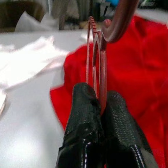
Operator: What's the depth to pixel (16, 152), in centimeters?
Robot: 19.7 centimeters
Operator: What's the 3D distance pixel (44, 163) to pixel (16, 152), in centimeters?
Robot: 4.2 centimeters
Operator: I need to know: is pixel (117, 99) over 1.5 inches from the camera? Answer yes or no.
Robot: yes
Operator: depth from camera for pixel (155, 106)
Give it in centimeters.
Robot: 19.5 centimeters
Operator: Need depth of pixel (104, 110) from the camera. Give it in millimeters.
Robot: 73 millimeters
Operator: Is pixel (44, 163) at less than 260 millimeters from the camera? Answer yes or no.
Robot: yes
